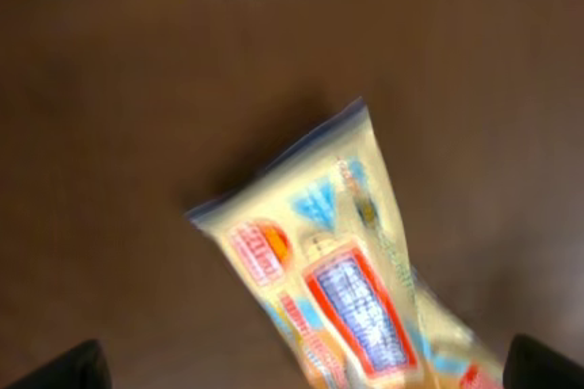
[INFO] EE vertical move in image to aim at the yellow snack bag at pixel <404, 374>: Down.
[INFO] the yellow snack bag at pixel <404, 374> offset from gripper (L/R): Right by 6.2 centimetres.
